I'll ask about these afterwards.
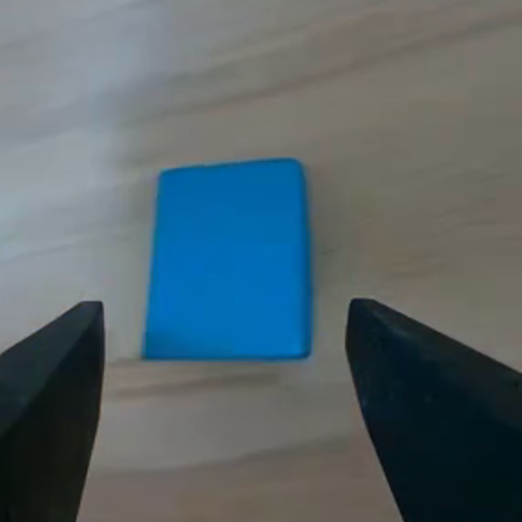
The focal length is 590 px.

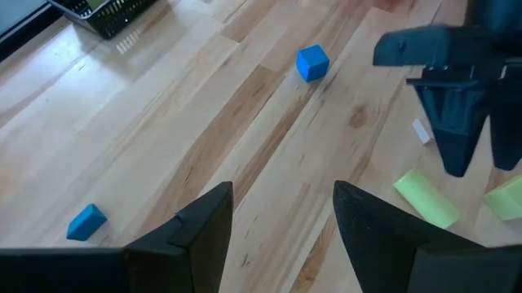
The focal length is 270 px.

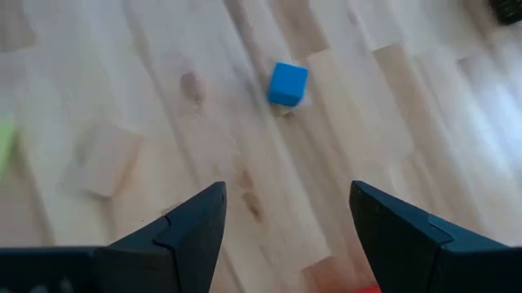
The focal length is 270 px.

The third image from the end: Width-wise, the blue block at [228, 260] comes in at three centimetres.
